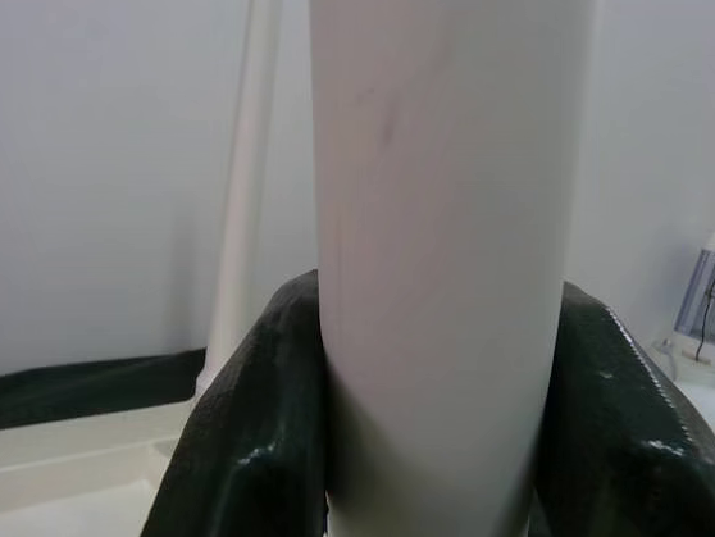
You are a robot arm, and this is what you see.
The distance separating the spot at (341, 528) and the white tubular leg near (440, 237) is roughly 45mm.
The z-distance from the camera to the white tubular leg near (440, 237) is 56mm.
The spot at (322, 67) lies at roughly 61mm from the camera.
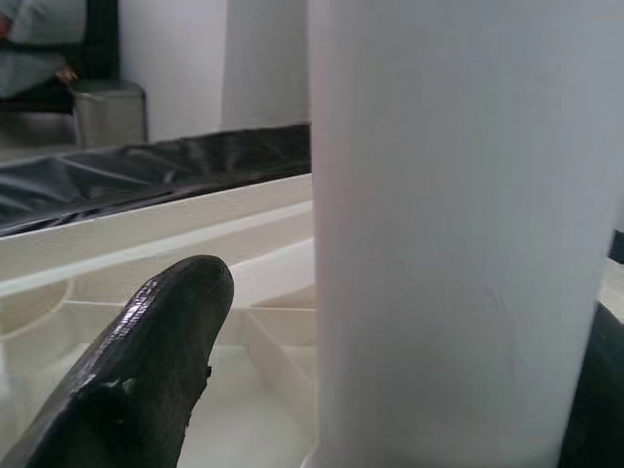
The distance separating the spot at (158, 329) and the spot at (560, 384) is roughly 62mm.
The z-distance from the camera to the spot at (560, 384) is 55mm.
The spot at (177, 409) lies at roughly 68mm from the camera.
